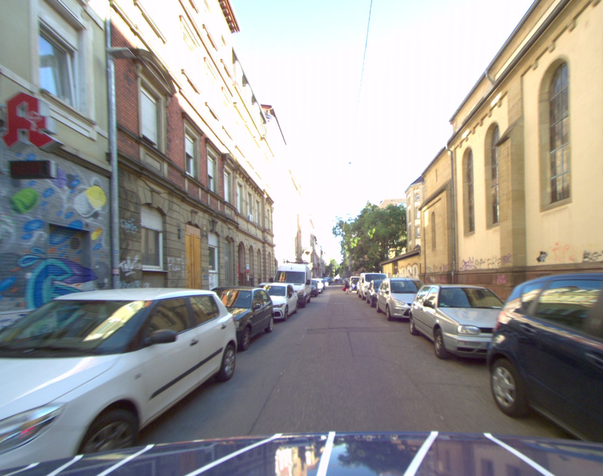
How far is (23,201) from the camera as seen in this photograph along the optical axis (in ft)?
20.8

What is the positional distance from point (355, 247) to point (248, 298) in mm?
40509

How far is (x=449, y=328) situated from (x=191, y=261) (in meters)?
10.3

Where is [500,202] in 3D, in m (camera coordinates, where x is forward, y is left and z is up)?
(10.84, -7.45, 1.33)

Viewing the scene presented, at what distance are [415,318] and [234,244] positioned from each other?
41.6 feet

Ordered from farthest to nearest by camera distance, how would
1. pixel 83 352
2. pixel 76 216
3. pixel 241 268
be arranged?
pixel 241 268 > pixel 76 216 > pixel 83 352

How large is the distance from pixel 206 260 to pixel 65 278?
22.6 feet

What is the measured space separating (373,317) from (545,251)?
648 centimetres

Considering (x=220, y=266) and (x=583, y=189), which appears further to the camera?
(x=220, y=266)

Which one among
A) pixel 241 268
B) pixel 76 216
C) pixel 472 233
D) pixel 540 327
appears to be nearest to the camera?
pixel 540 327

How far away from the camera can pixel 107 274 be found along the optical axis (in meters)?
8.11

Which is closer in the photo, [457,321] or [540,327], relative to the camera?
[540,327]

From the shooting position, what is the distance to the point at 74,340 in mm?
3852

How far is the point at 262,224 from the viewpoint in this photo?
976 inches

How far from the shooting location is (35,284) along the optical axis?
6.28 meters

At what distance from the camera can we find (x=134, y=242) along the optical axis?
9107 millimetres

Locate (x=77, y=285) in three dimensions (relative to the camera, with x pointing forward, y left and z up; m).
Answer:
(7.42, 5.06, -1.13)

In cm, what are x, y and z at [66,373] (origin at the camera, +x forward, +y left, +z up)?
(255, 190, -112)

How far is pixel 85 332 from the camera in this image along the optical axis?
12.6 feet

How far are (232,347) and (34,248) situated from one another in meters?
4.41

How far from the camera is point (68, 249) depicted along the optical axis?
7340 millimetres

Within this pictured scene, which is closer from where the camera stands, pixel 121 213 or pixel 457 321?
pixel 457 321

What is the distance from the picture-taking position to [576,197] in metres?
7.85
